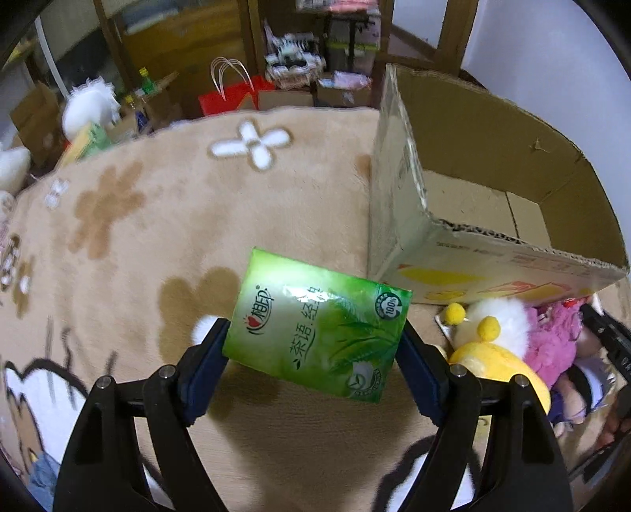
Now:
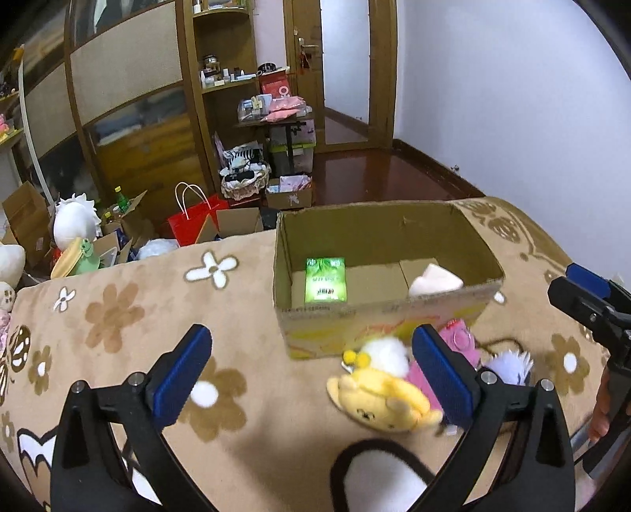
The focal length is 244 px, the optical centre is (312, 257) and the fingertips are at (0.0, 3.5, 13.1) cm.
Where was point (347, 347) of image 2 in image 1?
[461, 298]
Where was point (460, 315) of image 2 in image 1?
[578, 294]
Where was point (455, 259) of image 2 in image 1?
[564, 217]
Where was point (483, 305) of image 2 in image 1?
[597, 291]
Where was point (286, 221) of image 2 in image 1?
[401, 80]
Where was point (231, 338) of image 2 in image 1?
[270, 246]
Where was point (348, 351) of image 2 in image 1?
[455, 304]
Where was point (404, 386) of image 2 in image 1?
[534, 378]
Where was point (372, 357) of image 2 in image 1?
[501, 324]
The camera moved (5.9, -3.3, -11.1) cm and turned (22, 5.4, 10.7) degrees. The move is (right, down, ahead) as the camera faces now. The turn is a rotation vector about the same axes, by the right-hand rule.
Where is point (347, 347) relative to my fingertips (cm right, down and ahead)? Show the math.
Same point in image 1: (461, 298)
Lens distortion: too large to triangulate
Estimated depth: about 24.8 cm
Right of the camera: about 3.8 cm
Down from the camera: about 9.7 cm
Offset = (right, down, depth) - fingertips = (3.8, 9.7, 24.8) - (0.0, 3.5, 13.1) = (3.8, 6.2, 11.7) cm
Is that point where the fingertips would close? no
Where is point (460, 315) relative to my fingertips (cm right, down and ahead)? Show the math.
Same point in image 1: (578, 294)
Lens distortion: too large to triangulate
Estimated depth: about 22.8 cm
Right of the camera: about 16.4 cm
Down from the camera: about 6.5 cm
Offset = (right, down, depth) - fingertips = (16.4, 6.5, 22.8) - (0.0, 3.5, 13.1) = (16.4, 3.0, 9.7) cm
Is that point where the fingertips would close? no
